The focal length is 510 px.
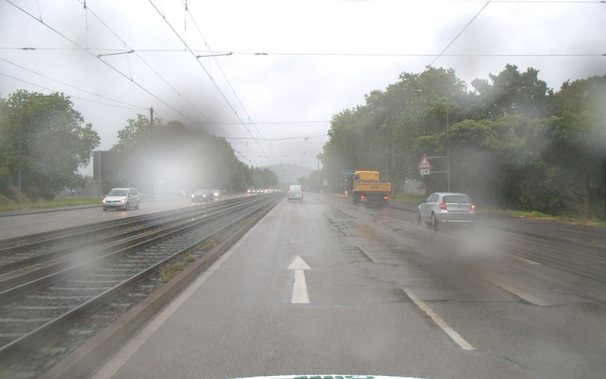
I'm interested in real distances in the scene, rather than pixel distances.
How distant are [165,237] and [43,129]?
72.9m

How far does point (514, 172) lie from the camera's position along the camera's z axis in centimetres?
2922

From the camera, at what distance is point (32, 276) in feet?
30.4

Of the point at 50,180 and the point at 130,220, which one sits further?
the point at 50,180

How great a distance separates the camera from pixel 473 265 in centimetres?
1015

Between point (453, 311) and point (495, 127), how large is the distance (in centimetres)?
2493

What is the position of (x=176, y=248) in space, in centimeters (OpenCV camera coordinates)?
(-359, 162, 1396)

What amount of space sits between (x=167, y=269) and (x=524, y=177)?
26726 millimetres

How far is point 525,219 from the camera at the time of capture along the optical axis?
898 inches

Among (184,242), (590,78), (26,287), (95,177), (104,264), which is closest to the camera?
(26,287)

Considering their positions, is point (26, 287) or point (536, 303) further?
point (26, 287)

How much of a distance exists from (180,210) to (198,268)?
27.0m

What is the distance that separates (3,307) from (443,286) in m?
6.46

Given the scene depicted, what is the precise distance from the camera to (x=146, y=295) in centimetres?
747

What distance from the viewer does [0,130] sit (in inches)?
2756

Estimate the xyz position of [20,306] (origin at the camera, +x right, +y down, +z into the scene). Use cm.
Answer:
(-412, 163, 730)

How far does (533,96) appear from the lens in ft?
150

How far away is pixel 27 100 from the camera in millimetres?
74392

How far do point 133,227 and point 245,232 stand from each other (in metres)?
7.46

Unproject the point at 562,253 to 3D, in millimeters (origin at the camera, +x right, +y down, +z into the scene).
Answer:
(6133, 1540, 12295)

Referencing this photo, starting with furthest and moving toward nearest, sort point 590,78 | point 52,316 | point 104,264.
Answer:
1. point 590,78
2. point 104,264
3. point 52,316

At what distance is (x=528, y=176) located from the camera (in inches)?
1220

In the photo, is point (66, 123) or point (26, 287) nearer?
point (26, 287)
